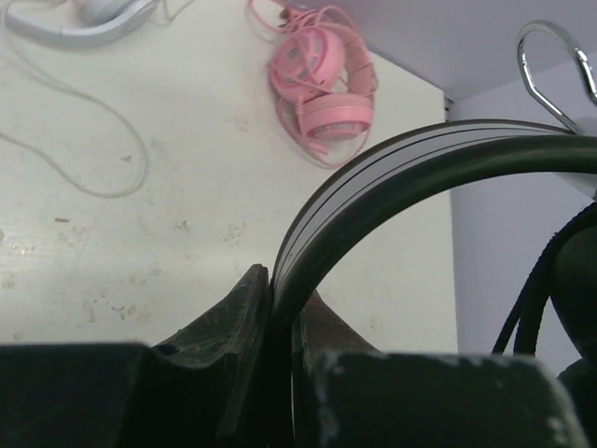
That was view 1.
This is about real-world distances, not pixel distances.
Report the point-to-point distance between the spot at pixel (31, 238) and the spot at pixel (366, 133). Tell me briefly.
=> About 51.0 cm.
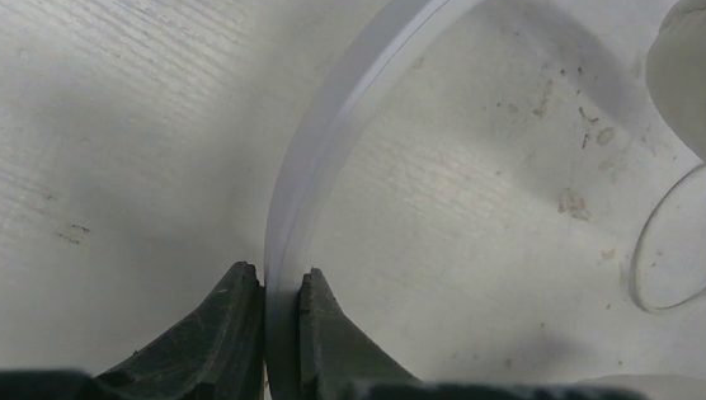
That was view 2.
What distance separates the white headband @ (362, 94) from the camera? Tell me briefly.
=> I'd estimate 10.8 cm.
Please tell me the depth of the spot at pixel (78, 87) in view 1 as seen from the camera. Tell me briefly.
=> 40.8 cm from the camera.
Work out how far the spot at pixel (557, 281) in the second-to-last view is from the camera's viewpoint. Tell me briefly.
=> It's roughly 14.1 cm from the lens.
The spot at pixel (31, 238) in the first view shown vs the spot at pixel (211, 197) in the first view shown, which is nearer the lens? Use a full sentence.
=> The nearer one is the spot at pixel (31, 238) in the first view shown.
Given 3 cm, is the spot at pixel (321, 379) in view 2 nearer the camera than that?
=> no
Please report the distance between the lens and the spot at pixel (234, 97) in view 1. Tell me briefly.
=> The depth is 53.0 cm.
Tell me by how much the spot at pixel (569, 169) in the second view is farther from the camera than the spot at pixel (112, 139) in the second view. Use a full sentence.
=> The spot at pixel (569, 169) in the second view is 8.3 cm farther back.
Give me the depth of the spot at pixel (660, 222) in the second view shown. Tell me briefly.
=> Maybe 27.2 cm.
